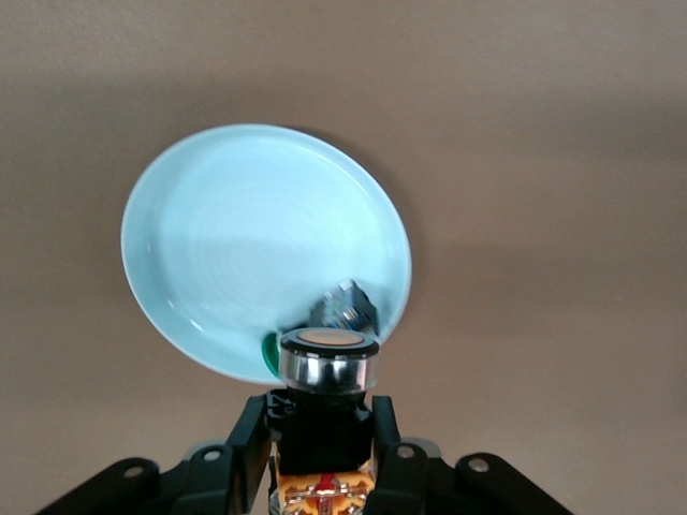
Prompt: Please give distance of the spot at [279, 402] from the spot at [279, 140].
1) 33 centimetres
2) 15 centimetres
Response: 2)

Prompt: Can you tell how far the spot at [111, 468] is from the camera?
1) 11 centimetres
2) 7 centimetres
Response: 1)

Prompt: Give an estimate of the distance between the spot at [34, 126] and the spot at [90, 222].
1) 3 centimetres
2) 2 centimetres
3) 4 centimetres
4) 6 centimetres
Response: 4)

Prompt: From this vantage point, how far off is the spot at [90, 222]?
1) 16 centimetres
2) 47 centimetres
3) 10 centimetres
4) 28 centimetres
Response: 4)

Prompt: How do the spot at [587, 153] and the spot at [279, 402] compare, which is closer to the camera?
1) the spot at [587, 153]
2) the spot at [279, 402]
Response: 2)

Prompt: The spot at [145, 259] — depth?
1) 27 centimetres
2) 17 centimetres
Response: 1)

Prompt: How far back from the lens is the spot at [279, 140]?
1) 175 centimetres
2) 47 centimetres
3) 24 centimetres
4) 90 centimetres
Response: 3)

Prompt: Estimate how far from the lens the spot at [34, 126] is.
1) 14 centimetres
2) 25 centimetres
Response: 2)

